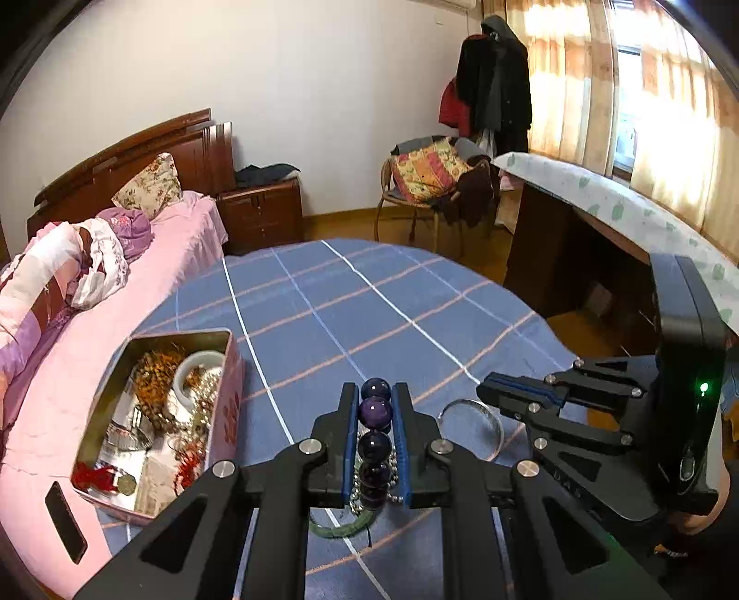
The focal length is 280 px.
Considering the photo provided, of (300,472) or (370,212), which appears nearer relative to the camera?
(300,472)

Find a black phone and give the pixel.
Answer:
(64, 521)

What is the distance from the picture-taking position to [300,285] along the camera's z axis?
0.401 metres

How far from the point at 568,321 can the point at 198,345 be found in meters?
1.602

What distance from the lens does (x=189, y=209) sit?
128.5 centimetres

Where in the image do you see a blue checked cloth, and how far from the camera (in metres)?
(369, 300), 0.377 metres

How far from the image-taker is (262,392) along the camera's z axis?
10.39 inches

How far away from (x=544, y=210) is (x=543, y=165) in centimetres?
20.2

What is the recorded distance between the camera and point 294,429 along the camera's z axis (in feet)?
0.765

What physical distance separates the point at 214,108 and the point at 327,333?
2050 mm

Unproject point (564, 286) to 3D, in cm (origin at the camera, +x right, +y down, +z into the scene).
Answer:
(93.7, -15.7, 116.1)

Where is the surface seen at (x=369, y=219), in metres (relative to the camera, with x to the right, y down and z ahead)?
(-0.028, -0.824, 2.254)

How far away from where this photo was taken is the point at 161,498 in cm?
15.3

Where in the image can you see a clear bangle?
(470, 426)

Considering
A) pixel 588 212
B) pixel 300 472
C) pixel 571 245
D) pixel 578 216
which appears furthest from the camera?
pixel 571 245

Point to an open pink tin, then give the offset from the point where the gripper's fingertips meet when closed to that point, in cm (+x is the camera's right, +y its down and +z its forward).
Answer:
(180,338), offset (-20.9, -1.3, 12.9)

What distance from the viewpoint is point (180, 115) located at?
123.5cm

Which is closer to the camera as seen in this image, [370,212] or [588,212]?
[588,212]

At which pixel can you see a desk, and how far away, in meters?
(600, 203), 0.675 meters

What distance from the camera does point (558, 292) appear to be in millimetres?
1176

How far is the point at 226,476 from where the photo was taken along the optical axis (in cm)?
6.1

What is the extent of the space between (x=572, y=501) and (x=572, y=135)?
217.4cm
